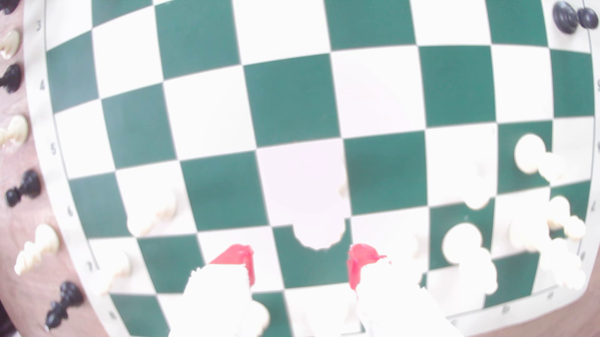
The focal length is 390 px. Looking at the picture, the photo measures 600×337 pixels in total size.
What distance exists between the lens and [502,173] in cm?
17.6

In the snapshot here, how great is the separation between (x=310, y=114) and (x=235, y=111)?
3.3 centimetres

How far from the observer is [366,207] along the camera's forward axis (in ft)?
0.60

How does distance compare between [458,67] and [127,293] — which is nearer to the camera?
[458,67]

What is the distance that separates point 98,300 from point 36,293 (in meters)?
0.08

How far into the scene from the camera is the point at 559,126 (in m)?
0.17

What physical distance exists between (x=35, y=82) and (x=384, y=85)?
193 millimetres

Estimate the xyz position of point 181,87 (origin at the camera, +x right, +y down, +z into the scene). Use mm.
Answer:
(-60, -41, 162)

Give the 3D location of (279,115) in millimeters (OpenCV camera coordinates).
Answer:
(-15, -27, 167)

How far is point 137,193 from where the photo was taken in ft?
0.59

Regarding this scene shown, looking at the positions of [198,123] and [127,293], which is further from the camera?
[127,293]

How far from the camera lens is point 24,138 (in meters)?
0.17

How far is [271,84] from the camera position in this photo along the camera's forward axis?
0.16 meters

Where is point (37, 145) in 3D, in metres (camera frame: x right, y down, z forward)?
(-0.165, -0.019, 0.169)

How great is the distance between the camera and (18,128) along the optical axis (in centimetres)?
15.9

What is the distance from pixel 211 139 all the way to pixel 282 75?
4.3cm

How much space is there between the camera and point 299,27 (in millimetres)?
154

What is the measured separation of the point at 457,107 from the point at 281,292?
13.0 cm

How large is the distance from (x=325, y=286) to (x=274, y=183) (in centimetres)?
6.3

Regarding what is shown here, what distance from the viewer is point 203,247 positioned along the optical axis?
0.19m
